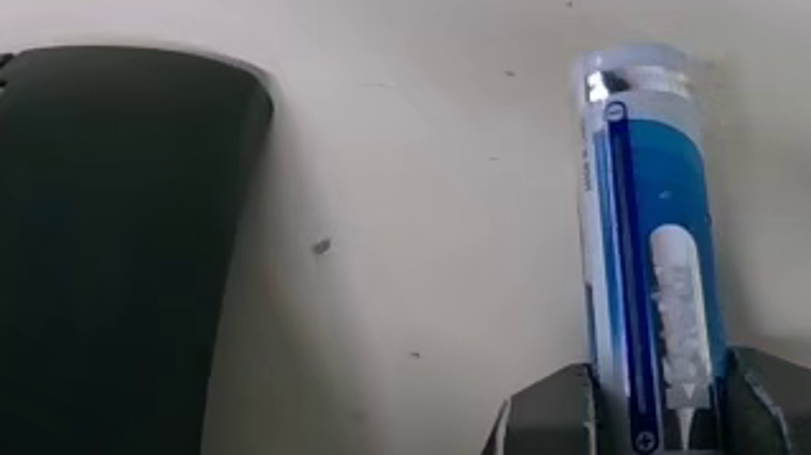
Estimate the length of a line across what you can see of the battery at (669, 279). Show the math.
Physical size ≈ 1.3 cm
Opposite edges: (584, 287), (716, 275)
Size in the image = √((716 − 584)² + (287 − 275)²) = 133 px
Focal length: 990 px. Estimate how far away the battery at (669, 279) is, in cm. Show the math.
Distance from the camera = focal length × physical size / size in the image = 990 × 1.3 / 133 = 9.7 cm
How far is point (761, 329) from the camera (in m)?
0.10
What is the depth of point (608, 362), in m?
0.10
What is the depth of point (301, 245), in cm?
11.5
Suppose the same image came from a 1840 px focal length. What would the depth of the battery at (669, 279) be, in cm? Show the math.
Distance from the camera = focal length × physical size / size in the image = 1840 × 1.3 / 133 = 18.0 cm
